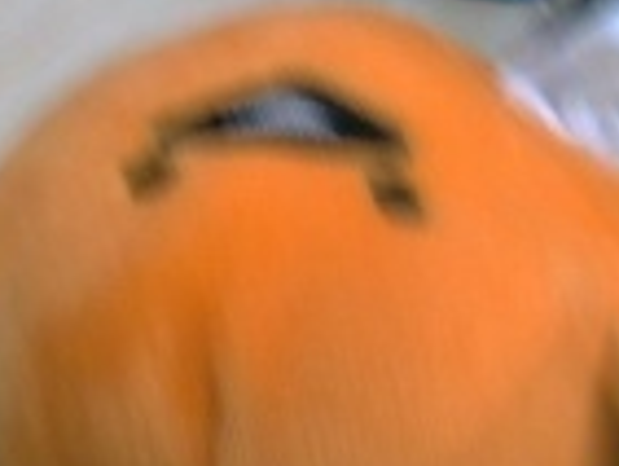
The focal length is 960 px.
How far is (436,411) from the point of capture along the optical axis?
102mm

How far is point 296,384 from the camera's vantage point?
9.9 cm

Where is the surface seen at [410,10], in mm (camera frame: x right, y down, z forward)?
(33, -75, 336)

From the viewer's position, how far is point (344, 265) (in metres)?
0.107

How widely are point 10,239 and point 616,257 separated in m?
0.068

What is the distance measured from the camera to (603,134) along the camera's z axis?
14.4 cm

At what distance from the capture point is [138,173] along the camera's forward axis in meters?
0.104

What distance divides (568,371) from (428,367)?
0.046 ft

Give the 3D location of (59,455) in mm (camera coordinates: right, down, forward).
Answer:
(-25, 22, 91)

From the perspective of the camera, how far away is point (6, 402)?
89 mm

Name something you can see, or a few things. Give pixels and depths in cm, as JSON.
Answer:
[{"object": "plush", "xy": [283, 296], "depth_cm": 10.3}]

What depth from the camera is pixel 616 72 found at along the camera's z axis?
0.459 ft

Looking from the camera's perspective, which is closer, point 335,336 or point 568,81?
point 335,336

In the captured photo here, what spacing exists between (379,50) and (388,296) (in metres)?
0.035

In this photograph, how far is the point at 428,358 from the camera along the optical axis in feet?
0.340
